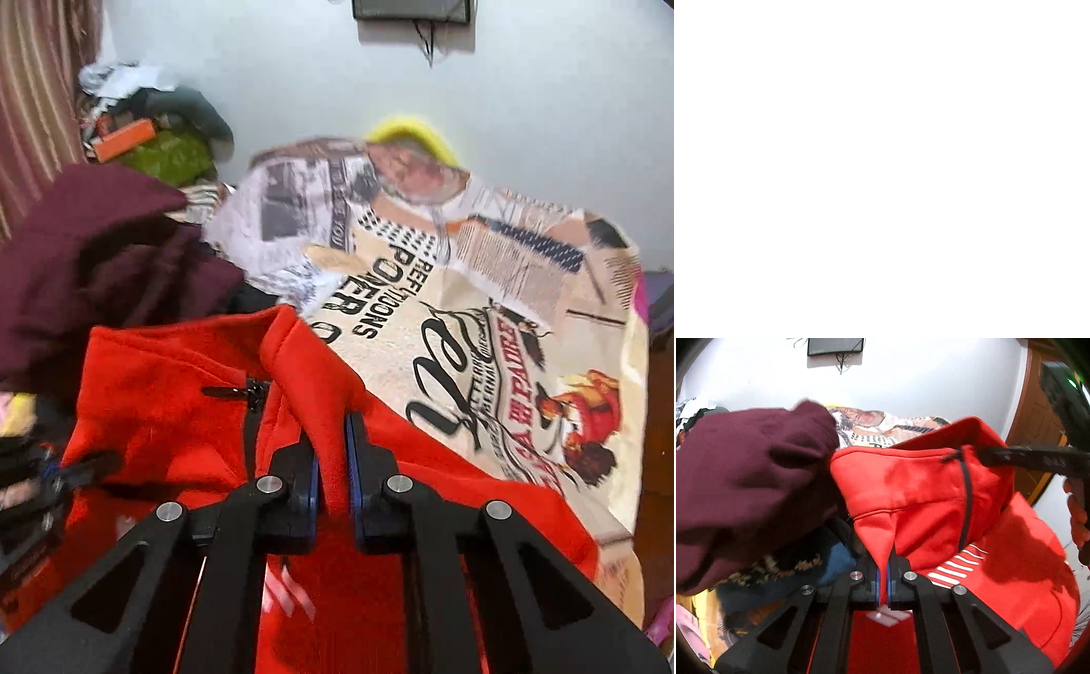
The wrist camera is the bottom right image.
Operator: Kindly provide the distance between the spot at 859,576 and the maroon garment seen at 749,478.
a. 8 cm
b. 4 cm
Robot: a.
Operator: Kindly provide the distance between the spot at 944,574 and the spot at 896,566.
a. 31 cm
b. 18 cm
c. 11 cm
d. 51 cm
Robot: c.
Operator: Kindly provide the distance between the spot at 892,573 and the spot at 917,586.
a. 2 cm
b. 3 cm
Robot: a.
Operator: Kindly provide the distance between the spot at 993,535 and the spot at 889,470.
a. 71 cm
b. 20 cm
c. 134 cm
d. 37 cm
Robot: b.
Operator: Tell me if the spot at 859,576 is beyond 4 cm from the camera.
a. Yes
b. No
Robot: a.
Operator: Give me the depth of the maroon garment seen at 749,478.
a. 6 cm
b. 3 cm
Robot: a.
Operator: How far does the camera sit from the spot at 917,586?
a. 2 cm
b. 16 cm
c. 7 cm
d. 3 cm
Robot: c.
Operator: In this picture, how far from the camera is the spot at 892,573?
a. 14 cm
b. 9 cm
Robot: b.
